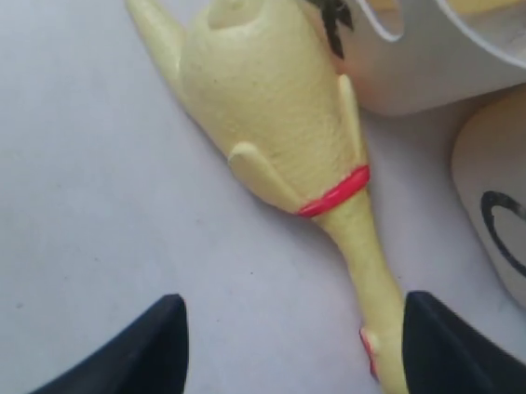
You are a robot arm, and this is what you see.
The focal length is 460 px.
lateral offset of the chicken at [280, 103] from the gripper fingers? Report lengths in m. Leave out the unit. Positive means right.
-0.006
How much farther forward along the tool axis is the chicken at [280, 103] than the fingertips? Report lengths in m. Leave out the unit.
0.125
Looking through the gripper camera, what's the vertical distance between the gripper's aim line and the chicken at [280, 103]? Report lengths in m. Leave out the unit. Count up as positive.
0.040
